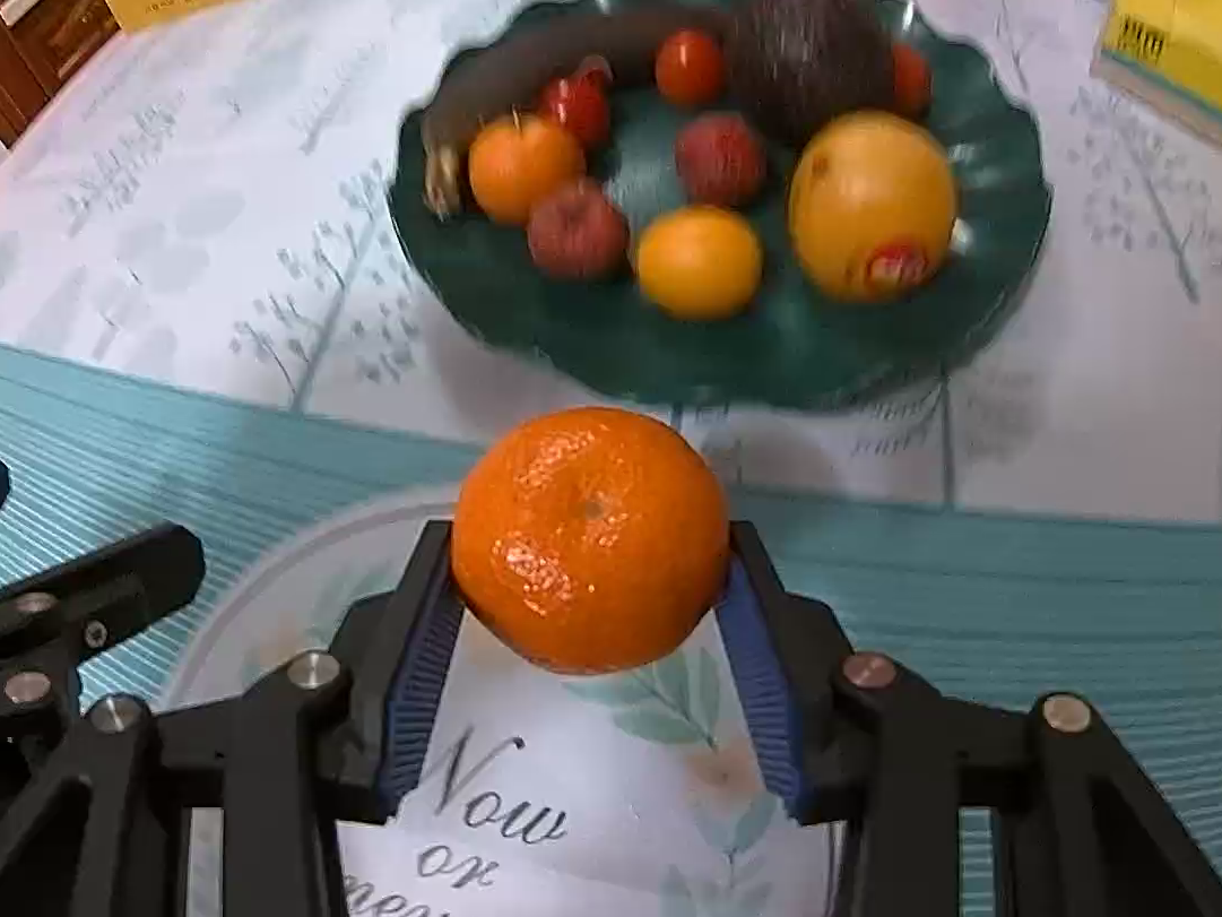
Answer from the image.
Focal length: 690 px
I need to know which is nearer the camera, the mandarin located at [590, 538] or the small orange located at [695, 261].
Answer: mandarin
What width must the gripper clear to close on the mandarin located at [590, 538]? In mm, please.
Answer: 43
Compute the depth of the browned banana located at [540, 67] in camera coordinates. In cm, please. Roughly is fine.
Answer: 25
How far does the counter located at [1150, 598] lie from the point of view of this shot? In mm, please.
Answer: 138
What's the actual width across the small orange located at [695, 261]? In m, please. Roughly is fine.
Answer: 0.04
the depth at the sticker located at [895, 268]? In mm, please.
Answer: 178
